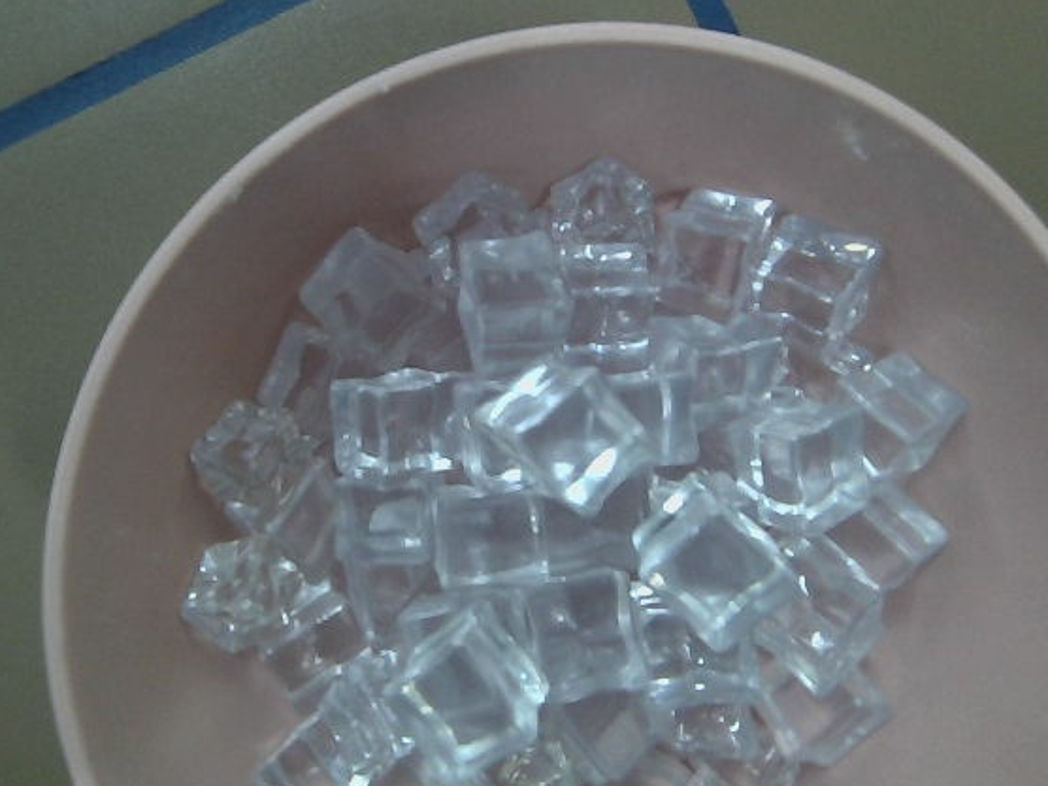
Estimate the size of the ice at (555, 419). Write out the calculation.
Actual size ≈ 2.8 cm
Endpoints: (518, 379), (617, 485)
Size in pixels = √((617 - 518)² + (485 - 379)²) = 145 px
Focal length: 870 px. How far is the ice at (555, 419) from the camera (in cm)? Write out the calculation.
Distance from the camera = focal length × actual size / size in pixels = 870 × 2.8 / 145 = 16.8 cm
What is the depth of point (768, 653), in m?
0.202
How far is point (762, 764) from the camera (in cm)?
20.6
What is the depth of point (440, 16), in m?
0.251
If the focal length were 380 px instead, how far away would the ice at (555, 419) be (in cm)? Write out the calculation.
Distance from the camera = focal length × actual size / size in pixels = 380 × 2.8 / 145 = 7.3 cm
